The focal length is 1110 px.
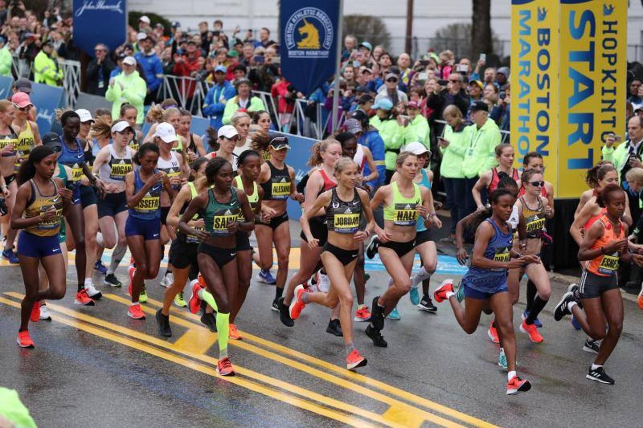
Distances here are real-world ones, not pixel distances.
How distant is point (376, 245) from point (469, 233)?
2.21 metres

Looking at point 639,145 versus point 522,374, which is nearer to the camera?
point 522,374

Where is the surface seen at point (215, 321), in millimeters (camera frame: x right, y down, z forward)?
(-973, 984, 10172)

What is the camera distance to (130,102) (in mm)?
19750

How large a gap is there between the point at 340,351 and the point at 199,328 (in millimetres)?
1506

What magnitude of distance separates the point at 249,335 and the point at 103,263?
3791 millimetres

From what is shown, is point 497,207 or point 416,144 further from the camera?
point 416,144

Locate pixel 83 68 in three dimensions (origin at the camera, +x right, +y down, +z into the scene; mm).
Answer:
(-5069, -3107, 23641)

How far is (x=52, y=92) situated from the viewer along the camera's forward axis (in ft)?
76.8

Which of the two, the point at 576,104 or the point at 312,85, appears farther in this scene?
the point at 312,85

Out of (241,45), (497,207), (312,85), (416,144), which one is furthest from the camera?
(241,45)

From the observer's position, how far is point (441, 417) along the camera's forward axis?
333 inches

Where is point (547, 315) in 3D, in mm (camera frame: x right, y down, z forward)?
(2452, 1097, 12039)

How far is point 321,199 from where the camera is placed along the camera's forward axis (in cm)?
1005

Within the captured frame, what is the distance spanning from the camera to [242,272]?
996 centimetres

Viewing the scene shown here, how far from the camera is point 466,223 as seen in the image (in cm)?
991

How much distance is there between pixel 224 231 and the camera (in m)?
9.56

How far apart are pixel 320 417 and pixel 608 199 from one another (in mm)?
3279

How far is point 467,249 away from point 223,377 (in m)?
6.72

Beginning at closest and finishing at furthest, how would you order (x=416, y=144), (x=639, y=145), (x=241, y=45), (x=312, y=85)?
(x=416, y=144)
(x=639, y=145)
(x=312, y=85)
(x=241, y=45)

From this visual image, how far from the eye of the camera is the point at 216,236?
956 centimetres

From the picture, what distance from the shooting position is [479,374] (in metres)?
9.62

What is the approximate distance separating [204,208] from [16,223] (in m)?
1.66
